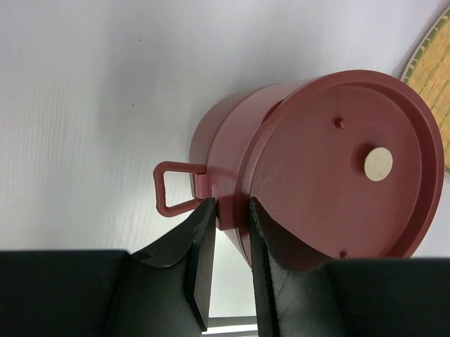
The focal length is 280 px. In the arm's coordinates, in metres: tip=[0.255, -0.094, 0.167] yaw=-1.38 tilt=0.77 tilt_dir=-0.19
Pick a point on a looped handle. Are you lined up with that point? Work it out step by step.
Looped handle: at (195, 168)
Going straight down, the gripper lands at: (230, 204)
Gap right in the picture ≈ -0.010 m
Gap up in the picture ≈ 0.013 m
Picture right, in the arm's axes = (cos(yaw), sin(yaw)) = (cos(-1.38), sin(-1.38)) = (0.190, -0.982)
Picture up, in the arm's axes = (-sin(yaw), cos(yaw)) = (0.982, 0.190)
Move = gap right * picture right + gap up * picture up = -0.010 * (0.190, -0.982) + 0.013 * (0.982, 0.190) = (0.011, 0.012) m
Goal = tip + move = (0.255, -0.094) + (0.011, 0.012) = (0.266, -0.082) m
Distance to move = sqrt(0.011^2 + 0.012^2) = 0.016 m
Lined up (within 0.02 m)? 0.016 < 0.02, so yes
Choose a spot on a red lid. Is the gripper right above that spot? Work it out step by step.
Red lid: at (305, 173)
Going straight down, the gripper lands at: (230, 204)
Gap right in the picture ≈ 0.043 m
Gap up in the picture ≈ 0.015 m
Picture right, in the arm's axes = (cos(yaw), sin(yaw)) = (cos(-1.38), sin(-1.38)) = (0.190, -0.982)
Picture up, in the arm's axes = (-sin(yaw), cos(yaw)) = (0.982, 0.190)
Move = gap right * picture right + gap up * picture up = 0.043 * (0.190, -0.982) + 0.015 * (0.982, 0.190) = (0.023, -0.039) m
Goal = tip + move = (0.255, -0.094) + (0.023, -0.039) = (0.278, -0.133) m
Distance to move = sqrt(0.023^2 + (-0.039)^2) = 0.045 m
Lined up (within 0.02 m)? 0.045 >= 0.02, so no
